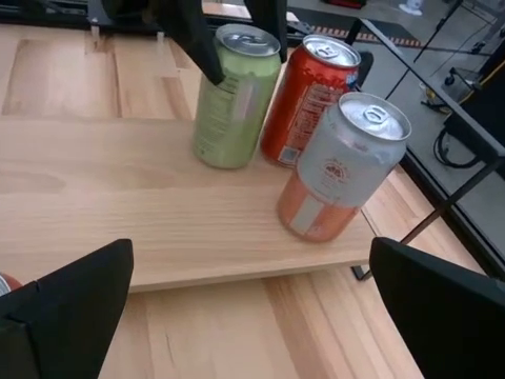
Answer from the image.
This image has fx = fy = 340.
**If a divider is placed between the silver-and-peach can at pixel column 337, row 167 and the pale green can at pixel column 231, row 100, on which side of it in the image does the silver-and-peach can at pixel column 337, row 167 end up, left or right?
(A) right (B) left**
A

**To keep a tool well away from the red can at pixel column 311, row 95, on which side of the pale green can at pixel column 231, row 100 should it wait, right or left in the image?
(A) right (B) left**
B

